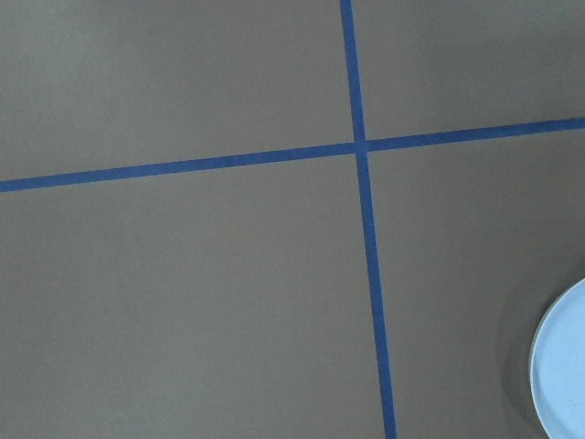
What's the camera's distance to the surface at (331, 256)? Tell me briefly.
Maybe 38.5 centimeters.

Estimate the distance from the camera to the surface at (561, 357). Tell me briefly.
36.6 centimeters or so.

Is the surface at (34, 315) less than 20 centimeters away from where the picture was taken?
no

How much is the distance from the surface at (34, 315) to the surface at (331, 256)? Tell me briefly.
Straight line: 28.0 centimeters.

Tell me how far into the scene the surface at (308, 107) sits, measured from the camera. Tell me briefly.
Maybe 39.1 centimeters.

Distance of the surface at (338, 273) from camera < 55 centimeters?
yes

